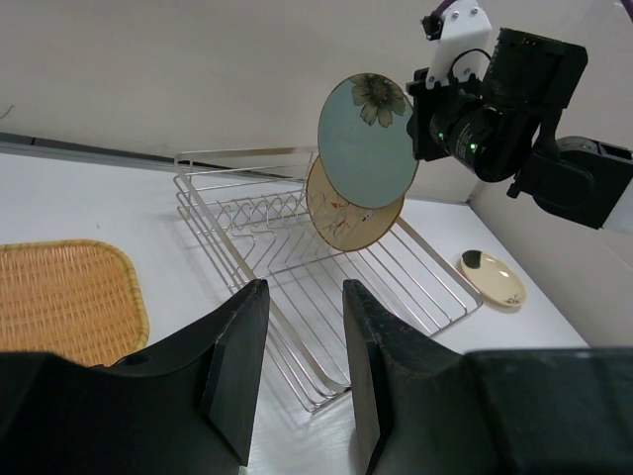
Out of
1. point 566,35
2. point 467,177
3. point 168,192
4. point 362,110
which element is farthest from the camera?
point 467,177

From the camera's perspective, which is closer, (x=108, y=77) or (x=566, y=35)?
(x=108, y=77)

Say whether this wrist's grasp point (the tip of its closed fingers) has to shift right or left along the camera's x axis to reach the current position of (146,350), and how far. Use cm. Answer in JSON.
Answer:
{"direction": "left", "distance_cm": 3.0}

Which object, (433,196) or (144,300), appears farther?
(433,196)

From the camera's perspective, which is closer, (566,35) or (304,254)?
(304,254)

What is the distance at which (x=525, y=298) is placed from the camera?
78.4cm

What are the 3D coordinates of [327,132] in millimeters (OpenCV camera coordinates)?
(13, -171, 597)

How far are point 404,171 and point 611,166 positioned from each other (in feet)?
0.924

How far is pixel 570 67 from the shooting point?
0.302 metres

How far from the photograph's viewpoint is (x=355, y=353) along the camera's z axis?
102mm

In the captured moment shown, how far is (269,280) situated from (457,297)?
0.363 m

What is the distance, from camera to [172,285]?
51.2 centimetres

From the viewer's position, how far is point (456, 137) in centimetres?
36.5

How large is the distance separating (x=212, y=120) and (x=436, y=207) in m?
0.576

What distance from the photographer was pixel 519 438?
2.9cm

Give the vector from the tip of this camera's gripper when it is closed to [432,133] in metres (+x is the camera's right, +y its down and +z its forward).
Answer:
(0.126, -0.133, 0.260)

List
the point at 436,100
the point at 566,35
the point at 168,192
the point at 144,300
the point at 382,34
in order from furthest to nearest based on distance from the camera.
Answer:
the point at 566,35
the point at 382,34
the point at 168,192
the point at 144,300
the point at 436,100

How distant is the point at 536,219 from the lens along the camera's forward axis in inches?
36.48

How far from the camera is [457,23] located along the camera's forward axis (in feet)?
1.192

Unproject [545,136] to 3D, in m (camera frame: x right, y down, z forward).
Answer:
(0.190, -0.090, 0.322)

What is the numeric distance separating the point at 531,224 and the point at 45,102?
3.339 feet

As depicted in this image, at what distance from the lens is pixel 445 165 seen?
3.200ft

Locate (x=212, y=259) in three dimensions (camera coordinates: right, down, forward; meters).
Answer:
(-0.158, 0.024, 0.569)

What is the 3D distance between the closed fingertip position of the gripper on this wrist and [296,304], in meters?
0.426

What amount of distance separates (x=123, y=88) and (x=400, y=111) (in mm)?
436

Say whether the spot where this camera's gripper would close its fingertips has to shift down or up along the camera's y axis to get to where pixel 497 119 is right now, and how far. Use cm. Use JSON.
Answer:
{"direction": "up", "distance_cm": 12.5}

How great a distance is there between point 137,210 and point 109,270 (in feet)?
0.481
